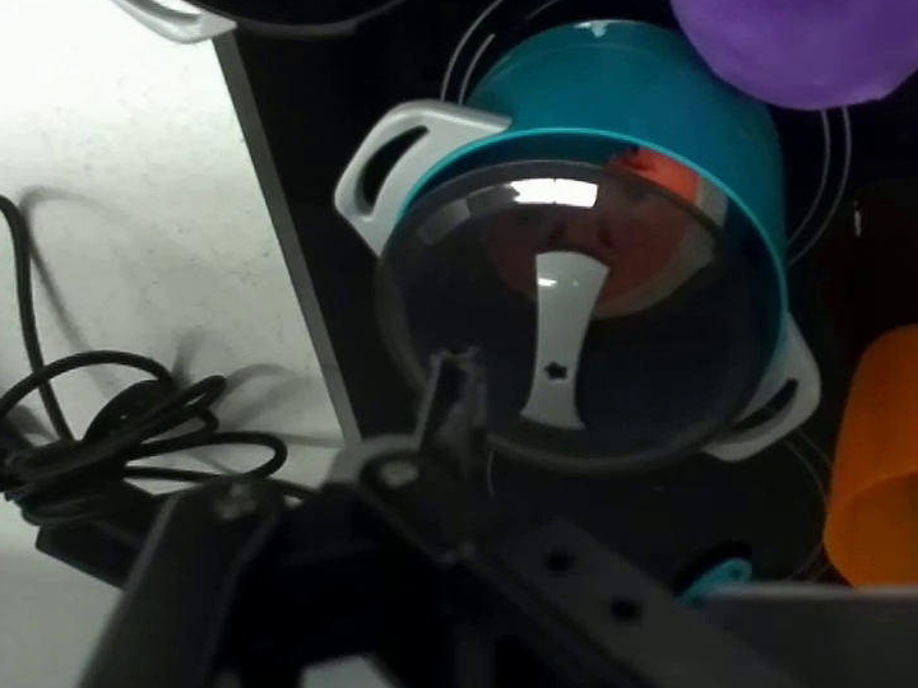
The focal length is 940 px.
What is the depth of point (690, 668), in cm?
7.5
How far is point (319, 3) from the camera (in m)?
0.232
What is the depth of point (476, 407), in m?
0.139
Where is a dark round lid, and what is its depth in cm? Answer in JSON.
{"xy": [556, 268], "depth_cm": 24.0}
